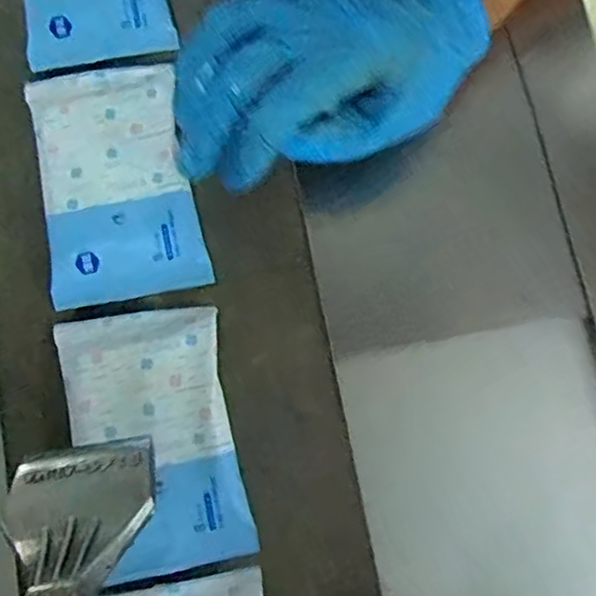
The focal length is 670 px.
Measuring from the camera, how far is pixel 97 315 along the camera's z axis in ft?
1.165

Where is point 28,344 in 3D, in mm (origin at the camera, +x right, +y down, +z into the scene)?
(-149, 25, 363)

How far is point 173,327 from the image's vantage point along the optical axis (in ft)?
1.160

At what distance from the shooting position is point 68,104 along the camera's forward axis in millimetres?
372

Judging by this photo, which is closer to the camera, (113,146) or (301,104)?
(301,104)

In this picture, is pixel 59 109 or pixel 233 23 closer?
pixel 233 23

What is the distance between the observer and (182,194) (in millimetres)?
366

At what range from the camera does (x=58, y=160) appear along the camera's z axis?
36.5 centimetres

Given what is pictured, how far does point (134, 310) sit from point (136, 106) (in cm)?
11.7

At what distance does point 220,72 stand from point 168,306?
0.410 feet

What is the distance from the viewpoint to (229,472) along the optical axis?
33.9 centimetres

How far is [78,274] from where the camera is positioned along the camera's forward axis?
1.173ft

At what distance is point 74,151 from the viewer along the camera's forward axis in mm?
366

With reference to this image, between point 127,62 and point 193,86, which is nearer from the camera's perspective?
point 193,86

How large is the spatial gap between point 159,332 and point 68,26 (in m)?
0.191

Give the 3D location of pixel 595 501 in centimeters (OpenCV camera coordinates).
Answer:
(16.0, 11.0, 37.1)

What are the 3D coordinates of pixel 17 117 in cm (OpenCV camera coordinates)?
(-16.3, -10.5, 38.1)

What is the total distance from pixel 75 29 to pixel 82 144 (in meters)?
0.074

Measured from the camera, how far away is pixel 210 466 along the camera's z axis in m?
0.337

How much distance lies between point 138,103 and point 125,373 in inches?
6.02

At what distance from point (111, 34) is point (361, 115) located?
16.8cm
